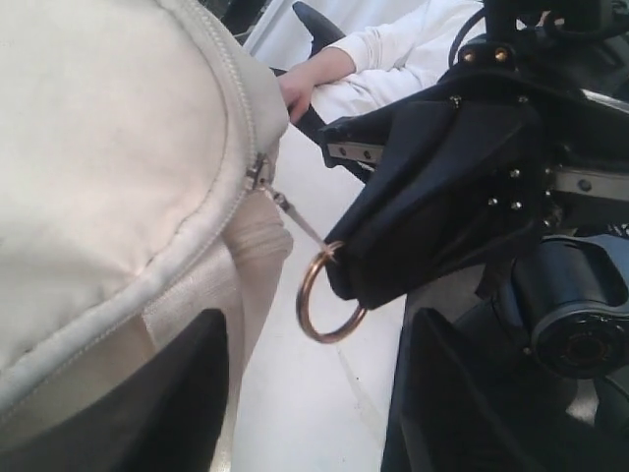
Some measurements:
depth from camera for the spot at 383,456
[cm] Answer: 32.2 cm
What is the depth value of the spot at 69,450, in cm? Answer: 6.3 cm
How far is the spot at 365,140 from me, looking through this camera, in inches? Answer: 8.5 in
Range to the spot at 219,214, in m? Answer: 0.160 m
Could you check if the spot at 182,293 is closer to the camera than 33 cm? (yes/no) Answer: yes
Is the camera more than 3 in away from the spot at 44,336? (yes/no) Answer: yes
